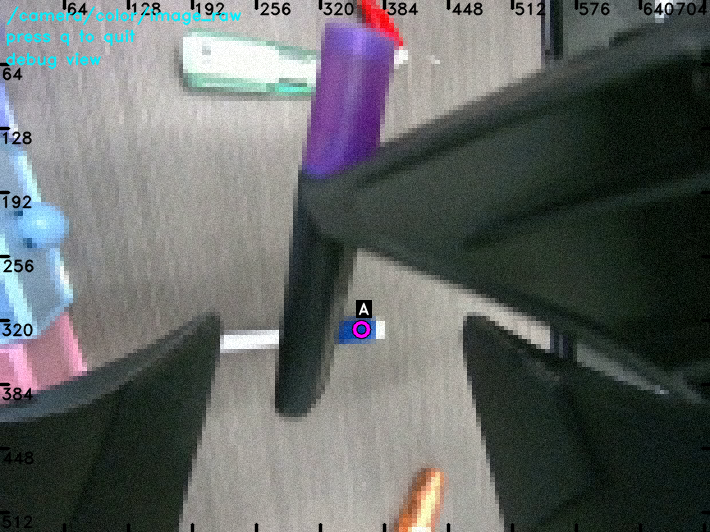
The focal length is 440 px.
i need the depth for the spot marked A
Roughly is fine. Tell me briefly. Somewhere near 27 cm.
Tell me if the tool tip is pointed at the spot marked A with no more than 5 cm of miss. No.
